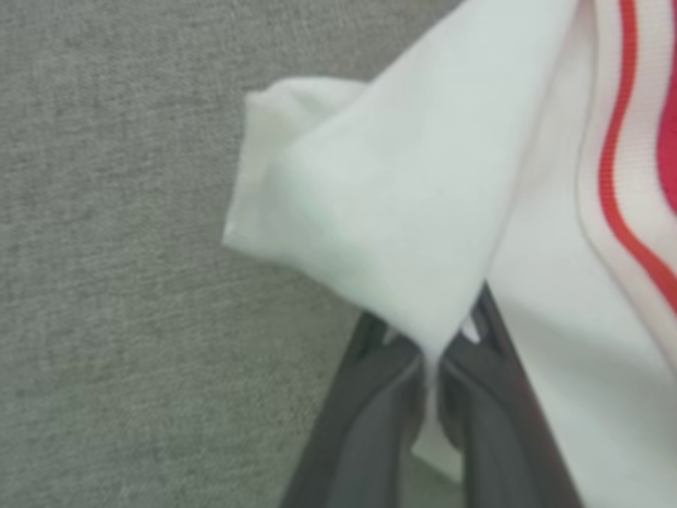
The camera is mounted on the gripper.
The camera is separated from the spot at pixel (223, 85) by 13.1 centimetres.
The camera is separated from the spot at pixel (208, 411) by 11.9 centimetres.
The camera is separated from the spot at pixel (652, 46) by 11.1 centimetres.
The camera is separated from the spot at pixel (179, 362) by 12.1 centimetres.
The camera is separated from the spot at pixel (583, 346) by 10.8 centimetres.
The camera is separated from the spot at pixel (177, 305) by 12.3 centimetres.
